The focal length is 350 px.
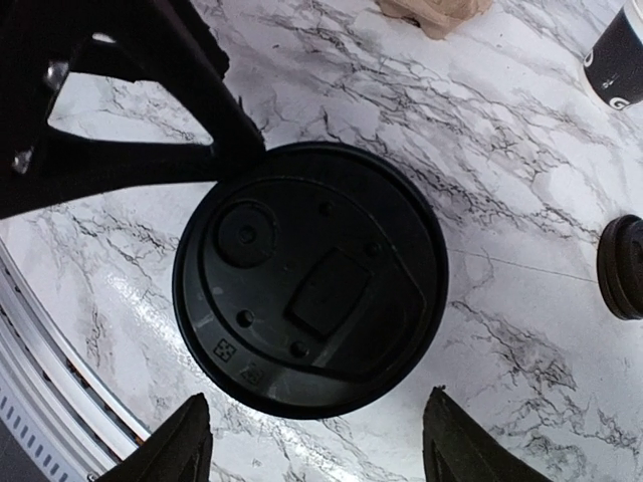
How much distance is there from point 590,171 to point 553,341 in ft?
0.49

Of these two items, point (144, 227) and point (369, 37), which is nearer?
point (144, 227)

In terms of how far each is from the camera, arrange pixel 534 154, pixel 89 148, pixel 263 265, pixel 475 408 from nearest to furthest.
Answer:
pixel 89 148 < pixel 263 265 < pixel 475 408 < pixel 534 154

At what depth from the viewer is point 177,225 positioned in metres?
0.22

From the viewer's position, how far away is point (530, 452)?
190 mm

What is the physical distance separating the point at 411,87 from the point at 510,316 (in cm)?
18.3

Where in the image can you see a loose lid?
[622, 266]

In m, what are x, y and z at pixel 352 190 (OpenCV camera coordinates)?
(0.011, -0.013, 0.096)

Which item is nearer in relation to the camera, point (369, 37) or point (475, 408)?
point (475, 408)

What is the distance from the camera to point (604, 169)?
0.23 meters

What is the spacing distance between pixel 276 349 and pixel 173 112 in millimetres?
216

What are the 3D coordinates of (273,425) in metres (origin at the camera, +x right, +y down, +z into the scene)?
(-0.025, 0.119, 0.198)

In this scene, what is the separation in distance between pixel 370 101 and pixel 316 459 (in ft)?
0.82

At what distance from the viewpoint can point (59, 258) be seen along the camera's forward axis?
0.22 meters

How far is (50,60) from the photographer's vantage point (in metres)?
0.04

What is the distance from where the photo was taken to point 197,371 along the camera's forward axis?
204 mm

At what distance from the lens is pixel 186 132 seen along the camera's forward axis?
23.4 centimetres

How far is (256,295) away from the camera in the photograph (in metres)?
0.09
